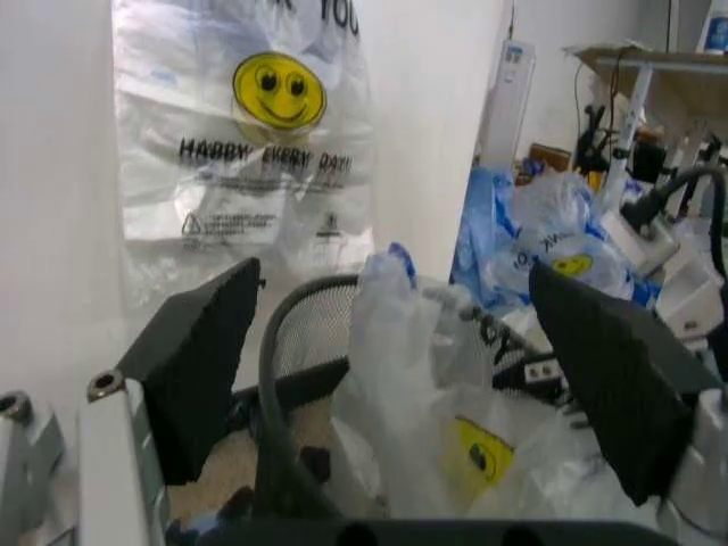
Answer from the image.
- Figure out whether point <378, 226> or point <76, 126> is nearer the camera. Tell me briefly.
- Checking point <76, 126> against point <378, 226>, the one with less depth is point <76, 126>.
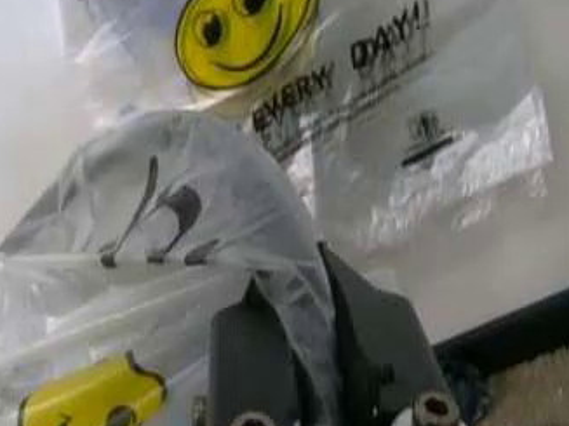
- Figure out whether point <321, 117> or point <256, 366> is nearer the camera. Tell me briefly.
- Checking point <256, 366> against point <321, 117>, the one with less depth is point <256, 366>.
